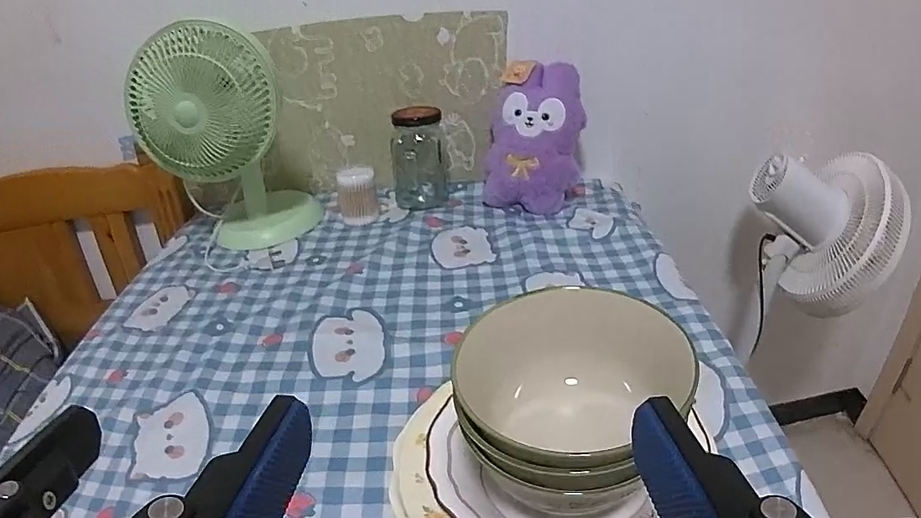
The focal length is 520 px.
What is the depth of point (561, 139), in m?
0.696
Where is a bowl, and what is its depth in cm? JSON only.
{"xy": [550, 375], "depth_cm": 29.0}
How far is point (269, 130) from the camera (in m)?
0.584
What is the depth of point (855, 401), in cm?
116.8
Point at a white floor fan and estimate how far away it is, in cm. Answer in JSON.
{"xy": [844, 220], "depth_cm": 65.2}
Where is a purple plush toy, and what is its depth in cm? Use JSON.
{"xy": [532, 167], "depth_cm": 69.9}
